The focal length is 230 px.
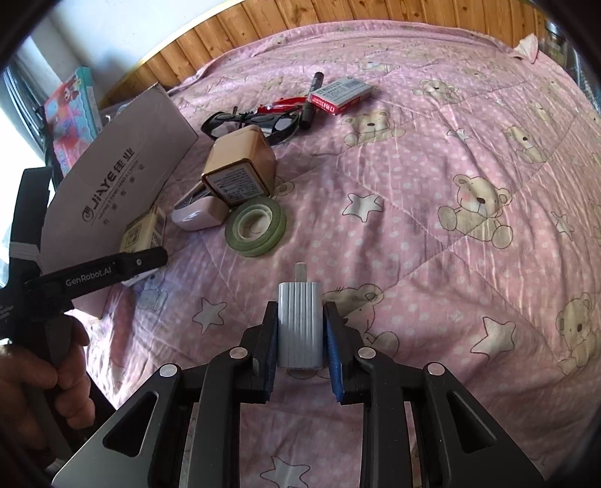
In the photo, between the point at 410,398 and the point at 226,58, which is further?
the point at 226,58

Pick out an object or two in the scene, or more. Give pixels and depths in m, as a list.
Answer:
- white charger plug (299, 324): 0.101 m
- red-and-white staple box (340, 93): 0.206 m

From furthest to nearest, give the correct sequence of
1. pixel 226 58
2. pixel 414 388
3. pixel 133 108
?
pixel 226 58
pixel 133 108
pixel 414 388

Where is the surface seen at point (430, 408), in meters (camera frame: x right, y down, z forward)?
(0.040, 0.048, 0.048)

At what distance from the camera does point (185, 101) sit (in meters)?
0.474

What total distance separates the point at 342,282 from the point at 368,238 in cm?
3.3

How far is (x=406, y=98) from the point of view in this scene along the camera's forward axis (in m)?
0.201

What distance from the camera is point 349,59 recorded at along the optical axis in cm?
30.7

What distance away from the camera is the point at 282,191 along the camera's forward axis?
0.612 ft

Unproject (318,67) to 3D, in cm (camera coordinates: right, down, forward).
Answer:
(3.7, -32.2, 31.5)

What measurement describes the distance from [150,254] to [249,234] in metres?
0.091

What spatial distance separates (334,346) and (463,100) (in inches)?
11.53

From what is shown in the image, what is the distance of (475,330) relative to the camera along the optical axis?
0.274 ft

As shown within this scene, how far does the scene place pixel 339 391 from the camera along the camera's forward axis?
0.067m

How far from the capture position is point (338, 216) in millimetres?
157

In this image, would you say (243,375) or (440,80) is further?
(440,80)

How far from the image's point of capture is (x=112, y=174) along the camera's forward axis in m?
0.203

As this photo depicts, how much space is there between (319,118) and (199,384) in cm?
25.7
